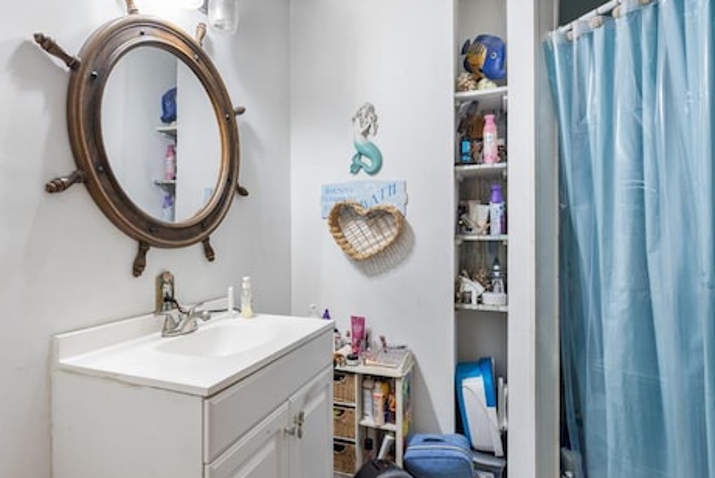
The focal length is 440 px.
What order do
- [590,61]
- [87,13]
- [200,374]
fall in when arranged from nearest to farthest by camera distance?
[200,374], [87,13], [590,61]

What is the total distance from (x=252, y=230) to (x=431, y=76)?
3.80ft

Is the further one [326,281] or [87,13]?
[326,281]

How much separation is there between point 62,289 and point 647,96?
70.1 inches

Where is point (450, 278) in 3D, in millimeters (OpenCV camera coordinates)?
(437, 189, 2143)

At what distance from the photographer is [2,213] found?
38.1 inches

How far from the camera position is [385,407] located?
201cm

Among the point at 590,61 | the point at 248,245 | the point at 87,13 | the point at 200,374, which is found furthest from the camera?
the point at 248,245

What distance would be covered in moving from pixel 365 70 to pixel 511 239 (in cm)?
117

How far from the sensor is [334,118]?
234cm

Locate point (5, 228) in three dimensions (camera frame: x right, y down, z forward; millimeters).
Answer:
(-847, -24, 975)

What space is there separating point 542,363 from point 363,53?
1.70m

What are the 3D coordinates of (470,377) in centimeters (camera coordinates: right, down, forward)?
(52, 65, 211)

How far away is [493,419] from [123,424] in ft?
5.34

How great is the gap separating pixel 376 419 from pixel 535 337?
815 mm

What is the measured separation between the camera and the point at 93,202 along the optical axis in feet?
3.92

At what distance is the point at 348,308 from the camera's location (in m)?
2.31

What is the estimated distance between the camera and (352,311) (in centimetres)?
230

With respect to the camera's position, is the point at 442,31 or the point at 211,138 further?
the point at 442,31

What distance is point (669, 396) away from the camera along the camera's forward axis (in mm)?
1340

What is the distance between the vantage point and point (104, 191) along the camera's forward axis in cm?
120

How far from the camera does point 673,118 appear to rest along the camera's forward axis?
4.37 feet
